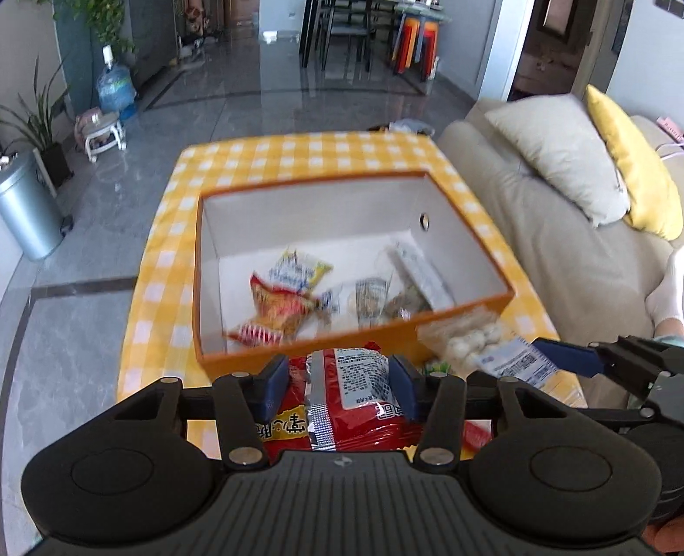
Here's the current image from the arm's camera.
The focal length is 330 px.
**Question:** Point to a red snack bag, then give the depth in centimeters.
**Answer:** [354, 398], 12.6 cm

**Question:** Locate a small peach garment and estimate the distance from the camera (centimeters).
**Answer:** No small peach garment in view, so I can't say.

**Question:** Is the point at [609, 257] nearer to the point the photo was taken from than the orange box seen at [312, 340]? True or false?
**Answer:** false

